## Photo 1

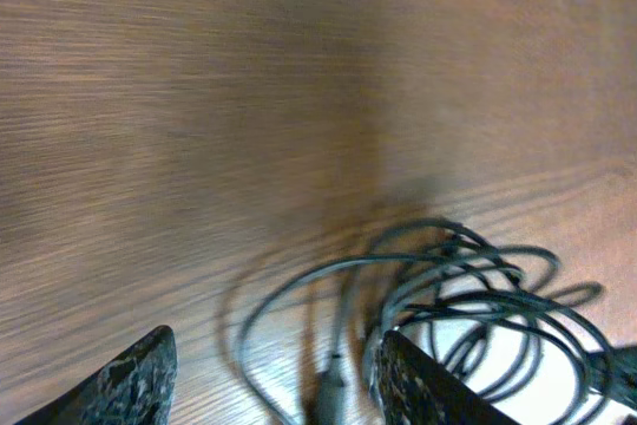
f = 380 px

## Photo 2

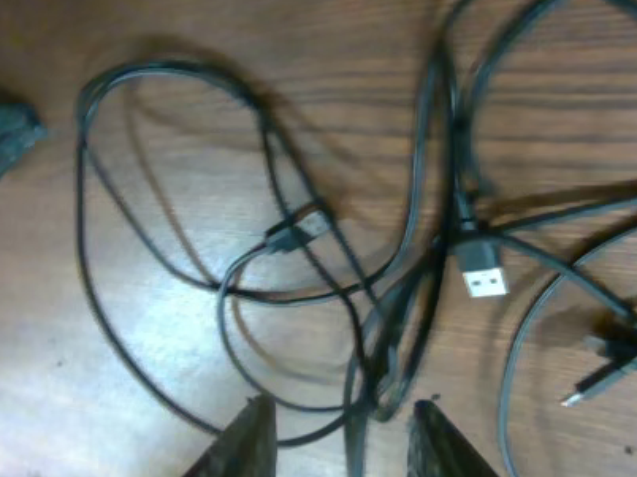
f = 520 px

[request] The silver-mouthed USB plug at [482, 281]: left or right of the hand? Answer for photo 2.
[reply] Going by the photo, right.
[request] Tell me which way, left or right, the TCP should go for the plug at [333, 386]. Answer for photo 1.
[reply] Confirmed: right.
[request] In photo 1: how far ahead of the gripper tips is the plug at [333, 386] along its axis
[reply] Close to 5.7 centimeters.
